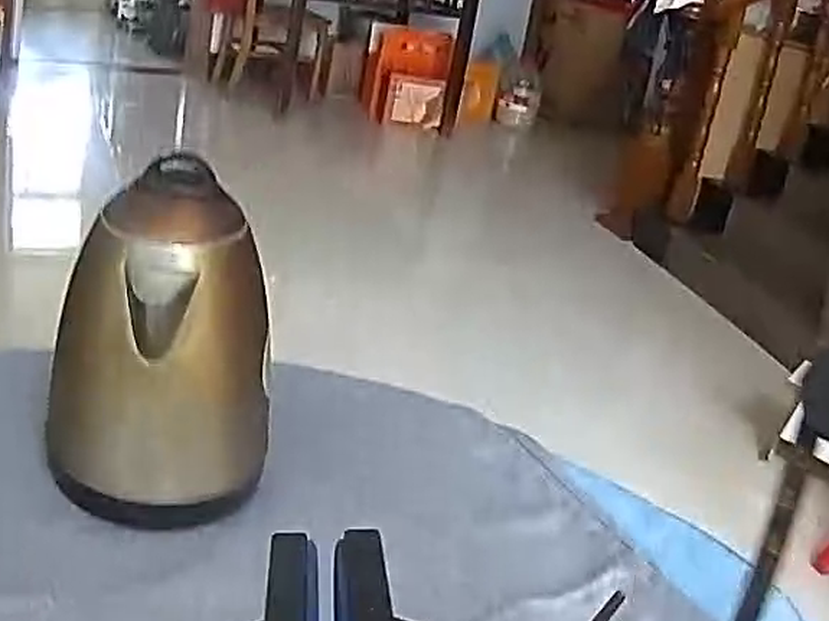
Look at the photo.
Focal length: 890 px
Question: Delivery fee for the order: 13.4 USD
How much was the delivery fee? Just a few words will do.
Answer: 13.4 USD

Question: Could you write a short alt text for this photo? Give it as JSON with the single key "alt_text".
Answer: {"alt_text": "A metallic kettle standing on a cloth-covered table in a room with a shiny tiled floor and a staircase"}

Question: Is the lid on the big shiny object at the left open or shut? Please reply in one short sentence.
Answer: Its lid is shut.

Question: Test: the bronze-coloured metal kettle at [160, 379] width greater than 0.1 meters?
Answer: yes

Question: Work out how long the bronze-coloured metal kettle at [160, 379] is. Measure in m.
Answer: 0.241

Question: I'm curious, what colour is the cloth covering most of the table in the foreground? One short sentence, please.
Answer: The cloth is grey.

